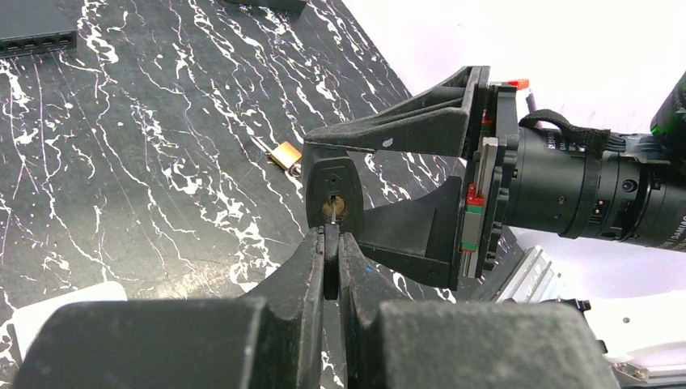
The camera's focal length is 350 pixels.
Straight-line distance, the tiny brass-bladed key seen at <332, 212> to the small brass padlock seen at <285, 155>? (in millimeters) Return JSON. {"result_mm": 313}
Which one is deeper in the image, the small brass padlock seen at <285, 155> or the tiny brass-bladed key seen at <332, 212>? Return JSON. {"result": "small brass padlock"}
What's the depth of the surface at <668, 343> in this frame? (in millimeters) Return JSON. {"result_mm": 353}
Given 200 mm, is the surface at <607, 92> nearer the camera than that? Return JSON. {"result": false}
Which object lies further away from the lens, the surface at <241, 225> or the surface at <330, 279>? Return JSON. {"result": "surface at <241, 225>"}
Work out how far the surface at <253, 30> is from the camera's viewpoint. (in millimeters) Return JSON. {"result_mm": 579}
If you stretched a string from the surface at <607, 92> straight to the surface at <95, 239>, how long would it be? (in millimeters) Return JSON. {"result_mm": 723}
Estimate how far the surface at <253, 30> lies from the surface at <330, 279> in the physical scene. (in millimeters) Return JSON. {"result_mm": 569}
